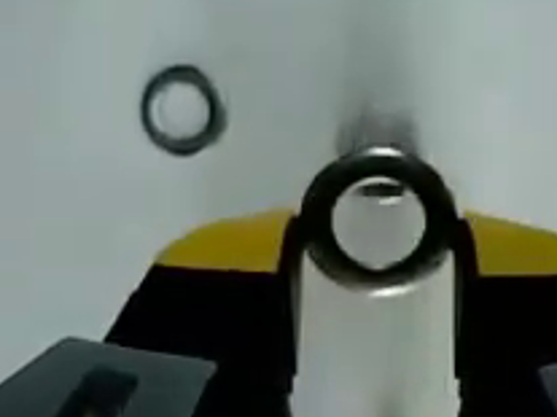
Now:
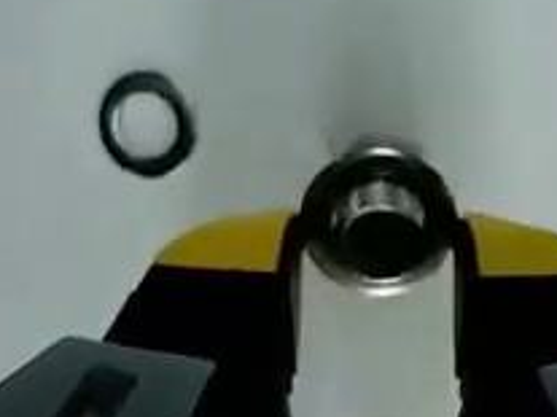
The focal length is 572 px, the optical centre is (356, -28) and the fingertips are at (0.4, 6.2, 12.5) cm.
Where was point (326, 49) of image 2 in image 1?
[336, 49]
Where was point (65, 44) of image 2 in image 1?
[108, 44]
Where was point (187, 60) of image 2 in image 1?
[216, 55]
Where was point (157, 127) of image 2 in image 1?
[191, 112]
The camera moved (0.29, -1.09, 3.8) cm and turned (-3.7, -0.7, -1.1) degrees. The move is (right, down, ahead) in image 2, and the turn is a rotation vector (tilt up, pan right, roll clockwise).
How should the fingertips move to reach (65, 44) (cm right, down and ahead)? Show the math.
Match in image 1: (108, 44)
Lens distortion: too large to triangulate
Depth by eye ≈ 17.7 cm
Right of the camera ≈ -10.0 cm
Down from the camera ≈ 2.5 cm
Offset = (right, down, depth) - fingertips = (-10.0, 2.5, 17.7) - (0.4, 6.2, 12.5) = (-10.4, -3.7, 5.2) cm
Would the fingertips close on that exact spot? no
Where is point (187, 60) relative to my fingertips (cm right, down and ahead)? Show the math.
Match in image 1: (216, 55)
Lens distortion: small
With the camera's turn undone = (216, 55) rotated by (3.7, 0.7, 1.1) degrees = (223, 15)
Disparity in y = 15 - 60 = -45 px
Pixels from centre = 15 - (-28) = 43 px
Depth = (focal length · move down - pixels from centre · move ahead) / disparity = (572 · (-1.09) - 43 · 3.8) / (-45) = (-623.48 - 163.4) / (-45) = -786.88 / (-45) = 17.5 cm
Right of the camera ≈ -5.4 cm
Down from the camera ≈ 2.8 cm
Offset = (right, down, depth) - fingertips = (-5.4, 2.8, 17.5) - (0.4, 6.2, 12.5) = (-5.8, -3.4, 5.0) cm
Would the fingertips close on that exact spot? no
